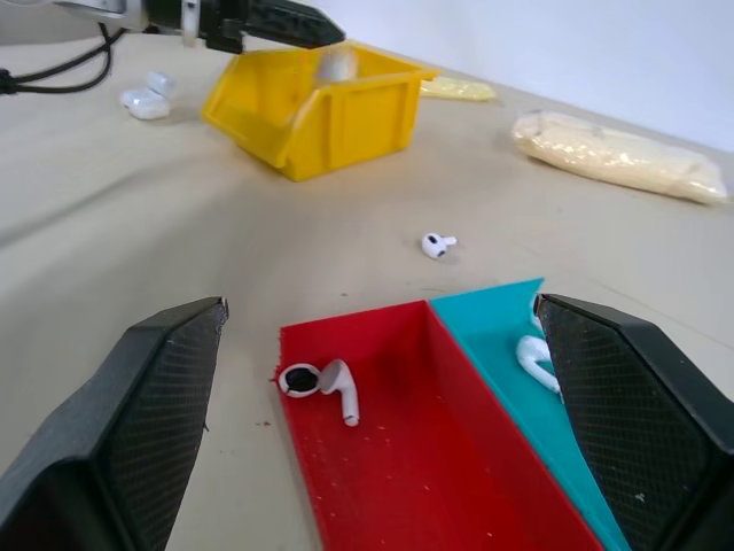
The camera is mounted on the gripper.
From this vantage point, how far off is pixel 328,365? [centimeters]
22.6 centimeters.
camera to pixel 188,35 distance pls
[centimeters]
31.9 centimeters.
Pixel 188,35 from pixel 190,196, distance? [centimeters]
12.0 centimeters.
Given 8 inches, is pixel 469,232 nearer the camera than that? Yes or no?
No.
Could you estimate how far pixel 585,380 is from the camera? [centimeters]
8.2 centimeters.
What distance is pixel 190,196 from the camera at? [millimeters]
370 millimeters.
